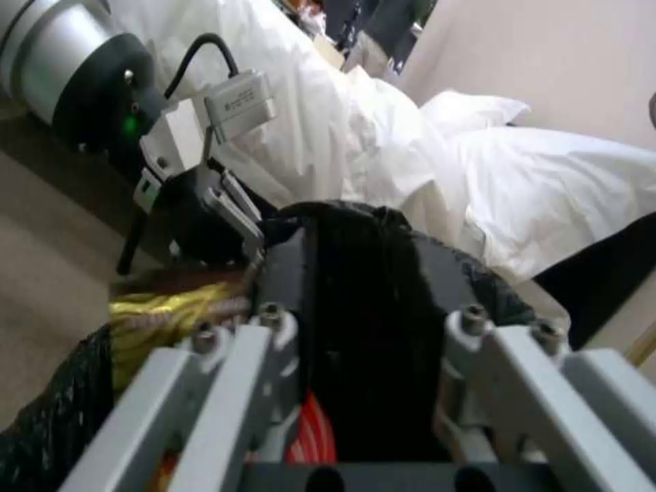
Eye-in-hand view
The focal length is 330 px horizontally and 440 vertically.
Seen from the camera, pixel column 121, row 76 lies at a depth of 19.8 cm.
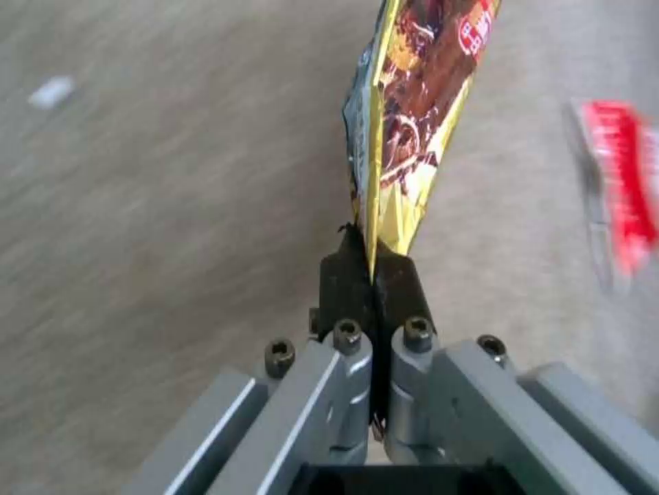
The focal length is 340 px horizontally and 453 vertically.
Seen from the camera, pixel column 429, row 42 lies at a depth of 13.5 cm.
